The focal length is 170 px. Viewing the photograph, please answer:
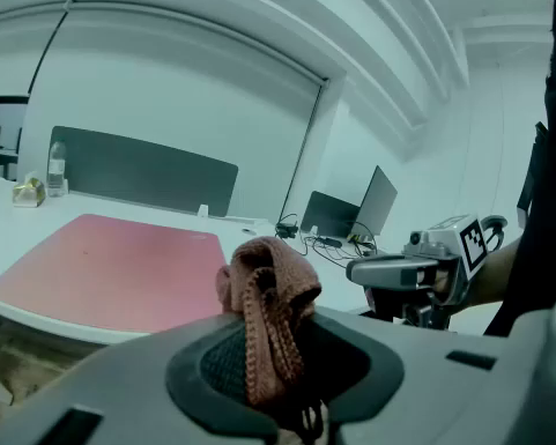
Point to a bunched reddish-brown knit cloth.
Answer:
(267,291)

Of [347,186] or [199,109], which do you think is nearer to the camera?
[199,109]

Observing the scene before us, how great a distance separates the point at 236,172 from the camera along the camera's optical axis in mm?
725

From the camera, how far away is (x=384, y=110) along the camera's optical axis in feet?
3.693

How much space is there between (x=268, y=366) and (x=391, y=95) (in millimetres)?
1791

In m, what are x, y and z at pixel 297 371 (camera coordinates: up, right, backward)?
(-0.072, 0.009, -0.069)

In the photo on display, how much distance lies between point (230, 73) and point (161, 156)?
0.642 meters

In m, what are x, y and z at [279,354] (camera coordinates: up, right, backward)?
(-0.063, 0.000, -0.072)

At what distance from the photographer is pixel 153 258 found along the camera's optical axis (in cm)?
34.1

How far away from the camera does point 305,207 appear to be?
1027 millimetres

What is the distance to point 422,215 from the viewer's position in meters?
1.263

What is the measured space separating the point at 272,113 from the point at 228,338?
1147mm

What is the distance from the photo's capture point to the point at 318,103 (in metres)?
1.054

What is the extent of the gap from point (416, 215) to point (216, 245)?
1627 millimetres

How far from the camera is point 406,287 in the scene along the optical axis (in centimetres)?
15.9

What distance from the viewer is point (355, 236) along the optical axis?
1113 mm

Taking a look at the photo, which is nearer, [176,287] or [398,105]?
[176,287]

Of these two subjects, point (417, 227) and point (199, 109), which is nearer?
point (199, 109)
